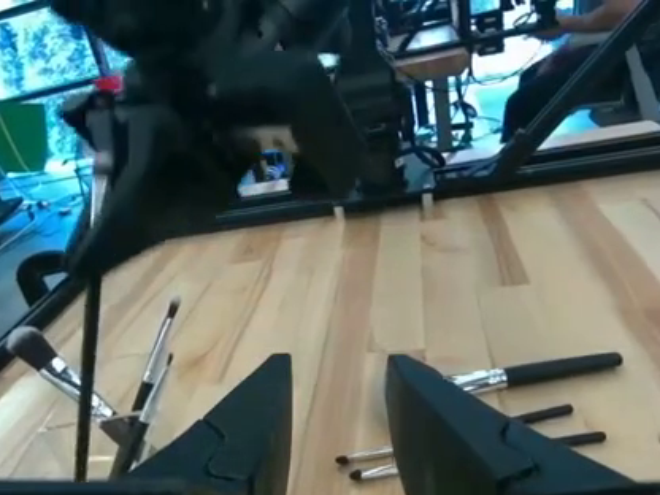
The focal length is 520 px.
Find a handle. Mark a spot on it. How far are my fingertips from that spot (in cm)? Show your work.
Where the fingertips would meet: at (343, 380), depth ≈ 11.0 cm
Handle: at (540, 372), depth ≈ 33.3 cm
Ahead = object depth − fingertip depth = 33.3 − 11.0 = 22.3 cm
Right of the fingertips ≈ 14.9 cm
Down from the fingertips ≈ 3.4 cm
Distance = √(ahead² + right² + down²) = √(22.3² + 14.9² + 3.4²) = 27.0 cm
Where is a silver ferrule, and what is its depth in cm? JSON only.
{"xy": [479, 379], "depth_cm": 33.9}
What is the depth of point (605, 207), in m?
0.520
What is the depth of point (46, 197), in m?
4.444
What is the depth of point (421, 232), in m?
0.568
